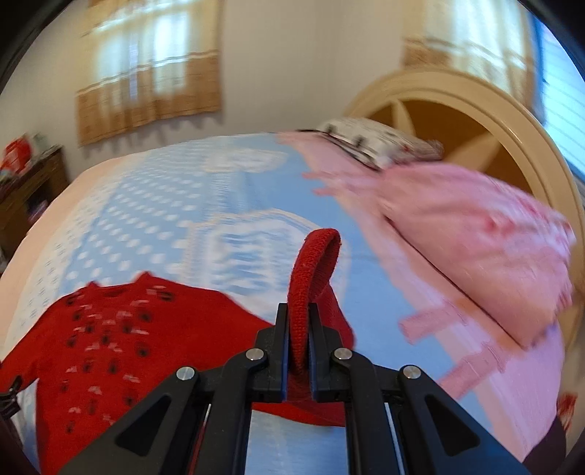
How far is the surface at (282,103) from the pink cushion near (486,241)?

1.905 m

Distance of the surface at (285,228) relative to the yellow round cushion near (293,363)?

yellow round cushion not found

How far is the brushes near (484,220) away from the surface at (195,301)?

brushes not visible

